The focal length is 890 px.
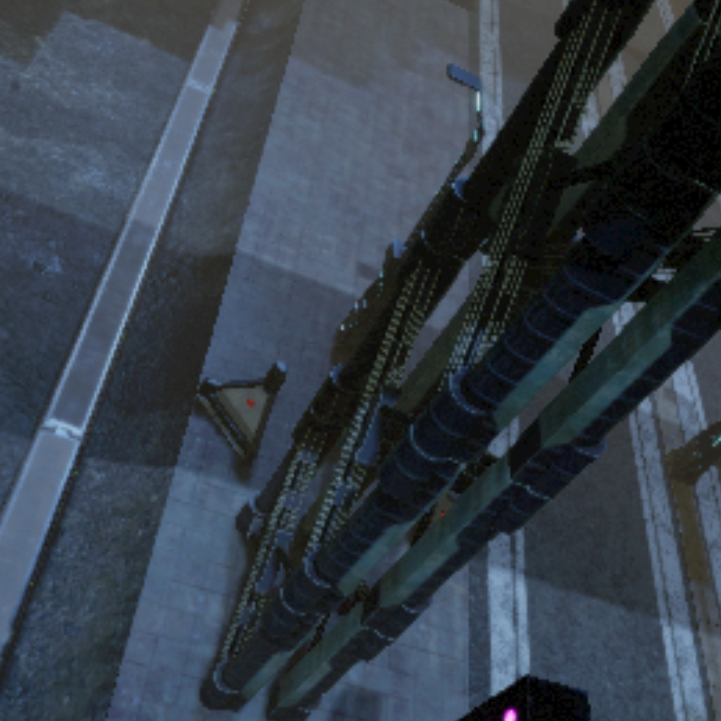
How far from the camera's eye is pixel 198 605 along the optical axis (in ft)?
39.5

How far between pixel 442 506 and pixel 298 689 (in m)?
4.42

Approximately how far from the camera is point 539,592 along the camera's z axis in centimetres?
1467

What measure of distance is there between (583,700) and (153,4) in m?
21.3

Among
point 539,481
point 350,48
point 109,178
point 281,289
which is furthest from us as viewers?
point 350,48

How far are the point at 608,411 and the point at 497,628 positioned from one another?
823 centimetres

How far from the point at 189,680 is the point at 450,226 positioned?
6.80m

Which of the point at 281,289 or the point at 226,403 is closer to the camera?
the point at 226,403

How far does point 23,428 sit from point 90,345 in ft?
5.47

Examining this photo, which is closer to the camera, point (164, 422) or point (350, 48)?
point (164, 422)

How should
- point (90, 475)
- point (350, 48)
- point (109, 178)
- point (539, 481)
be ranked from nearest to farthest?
point (539, 481)
point (90, 475)
point (109, 178)
point (350, 48)

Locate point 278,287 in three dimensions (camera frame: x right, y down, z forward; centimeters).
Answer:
(-150, -134, 1666)

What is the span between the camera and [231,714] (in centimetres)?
1128

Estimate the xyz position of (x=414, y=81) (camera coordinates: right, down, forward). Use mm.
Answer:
(1470, -7358, 23852)

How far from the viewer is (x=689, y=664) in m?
15.1

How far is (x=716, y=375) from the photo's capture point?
69.6 feet

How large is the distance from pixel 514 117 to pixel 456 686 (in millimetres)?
8562

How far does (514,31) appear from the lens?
2880 centimetres

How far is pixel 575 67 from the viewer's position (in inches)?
279

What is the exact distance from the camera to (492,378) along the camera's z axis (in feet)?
21.3

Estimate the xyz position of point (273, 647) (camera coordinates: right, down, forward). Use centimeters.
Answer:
(-97, 323, 986)

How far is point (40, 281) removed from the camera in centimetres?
1581
